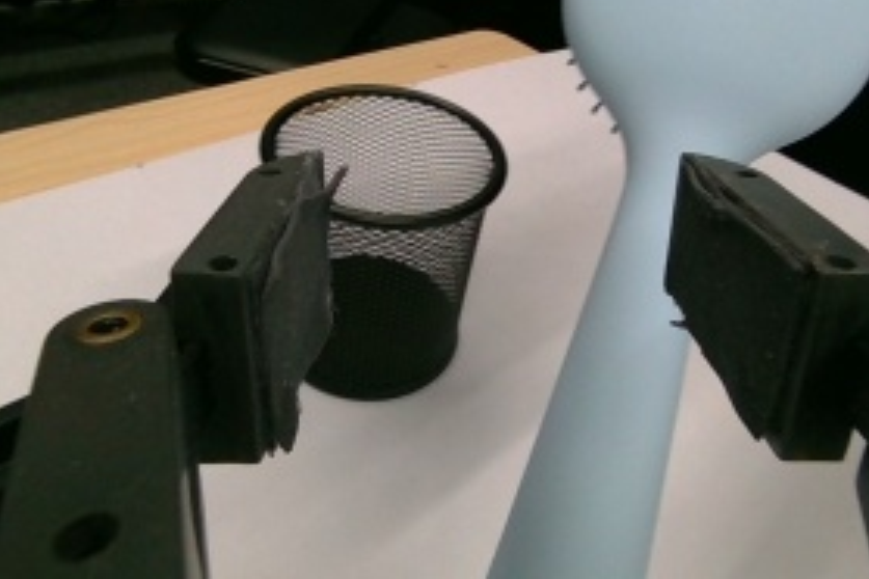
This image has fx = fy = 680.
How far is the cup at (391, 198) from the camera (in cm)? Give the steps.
Physical size ≈ 12.6 cm
Edge pixels: (368, 86), (429, 382)
Apparent size = √((429 − 368)² + (382 − 86)²) = 302 px
Distance from the camera = focal length × physical size / apparent size = 680 × 12.6 / 302 = 28.4 cm
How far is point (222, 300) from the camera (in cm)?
7.2
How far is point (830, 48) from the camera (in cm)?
14.3
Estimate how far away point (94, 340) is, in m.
0.068
